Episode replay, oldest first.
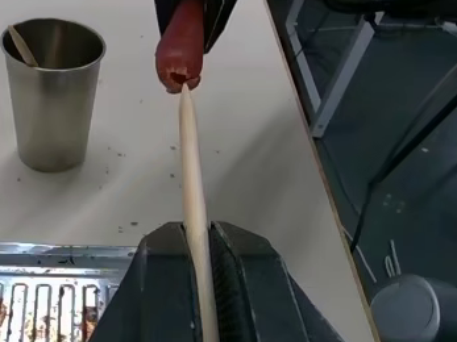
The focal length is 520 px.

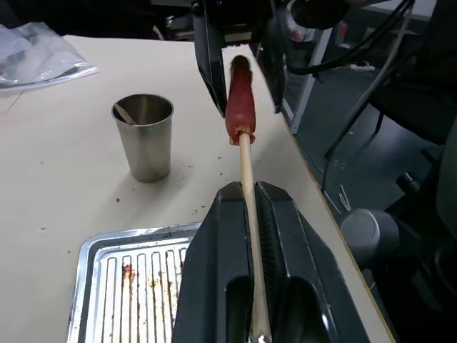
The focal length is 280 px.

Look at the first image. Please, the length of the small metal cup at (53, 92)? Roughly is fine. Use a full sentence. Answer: The estimated length of the small metal cup at (53, 92) is 93 millimetres.
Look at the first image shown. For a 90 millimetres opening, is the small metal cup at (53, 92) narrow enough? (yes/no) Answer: Yes
